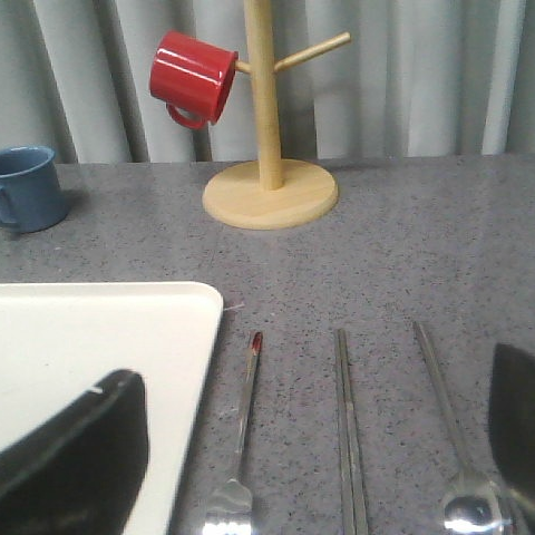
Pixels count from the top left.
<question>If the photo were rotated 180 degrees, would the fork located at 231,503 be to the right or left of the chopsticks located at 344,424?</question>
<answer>right</answer>
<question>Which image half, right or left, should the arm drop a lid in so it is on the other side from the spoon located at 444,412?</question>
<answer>left</answer>
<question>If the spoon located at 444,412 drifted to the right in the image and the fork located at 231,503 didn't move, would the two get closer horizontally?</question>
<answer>no</answer>
